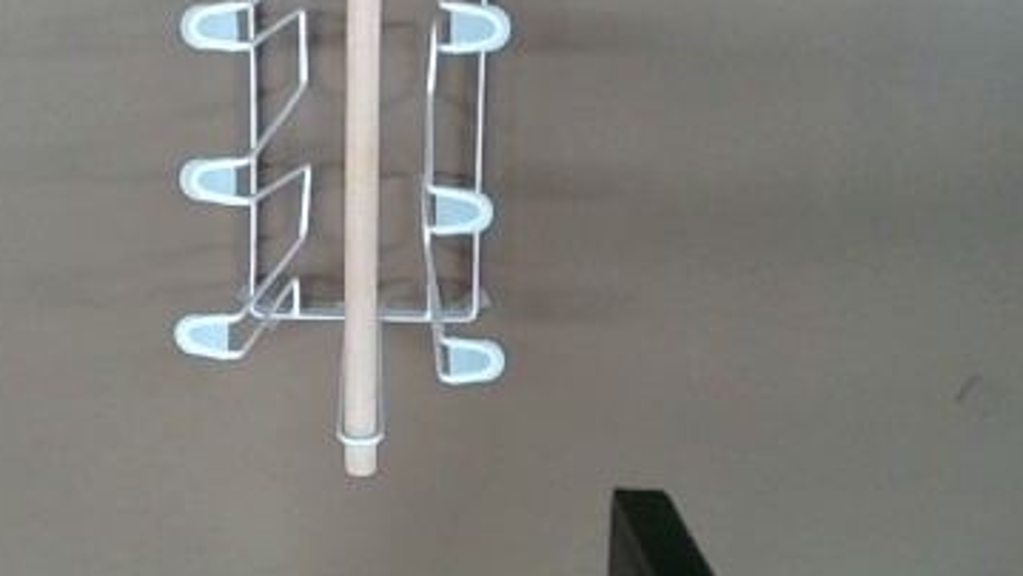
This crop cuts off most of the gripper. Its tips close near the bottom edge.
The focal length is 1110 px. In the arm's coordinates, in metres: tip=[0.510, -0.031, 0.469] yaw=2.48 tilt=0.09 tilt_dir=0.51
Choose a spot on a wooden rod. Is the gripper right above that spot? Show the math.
Wooden rod: pixel (360, 412)
Where the gripper would land: (353, 167)
Gap right in the image ~ 0.001 m
Gap up in the image ~ -0.108 m
Image right, in the arm's axes = (cos(yaw), sin(yaw)) = (cos(2.48), sin(2.48)) = (-0.789, 0.614)
Image up, in the arm's axes = (-sin(yaw), cos(yaw)) = (-0.614, -0.789)
Move = gap right * image right + gap up * image up = 0.001 * (-0.789, 0.614) + (-0.108) * (-0.614, -0.789) = (0.066, 0.086) m
New position = tip + move = (0.510, -0.031) + (0.066, 0.086) = (0.576, 0.055) m
Length of the move = sqrt(0.066**2 + 0.086**2) = 0.108 m
Lined up (within 0.02 m)? 0.108 >= 0.02, so no
